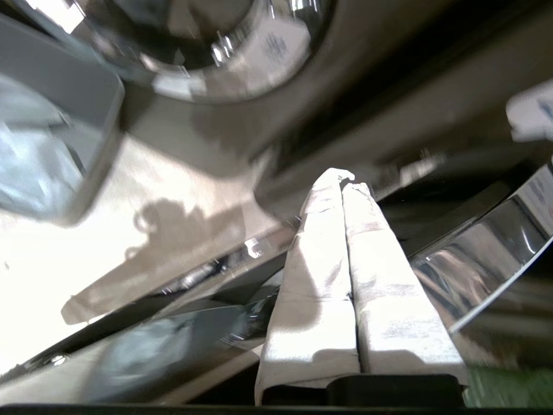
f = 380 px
<question>Is the separation between the spot at pixel <434, 93> and the camera under 94 cm? Return JSON.</question>
<answer>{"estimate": true}</answer>
<question>what is distance of the spot at pixel <32, 44> to the camera
[cm] No need to be exact. Return JSON.</question>
<answer>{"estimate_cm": 59}</answer>
<question>From where this photo was taken, how far away is the spot at pixel <178, 229>, in cm? No need to be exact. Return JSON.</question>
<answer>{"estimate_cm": 92}</answer>
<question>Say which is nearer to the lens: the spot at pixel <150, 28> or the spot at pixel <13, 330>. Return JSON.</question>
<answer>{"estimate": "spot at pixel <150, 28>"}</answer>
<question>Distance of the spot at pixel <383, 132> from camera < 20 cm? Return JSON.</question>
<answer>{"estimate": false}</answer>
<question>How far from the camera would you say the spot at pixel <25, 304> is, in cm? No need to be exact. Return JSON.</question>
<answer>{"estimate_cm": 80}</answer>
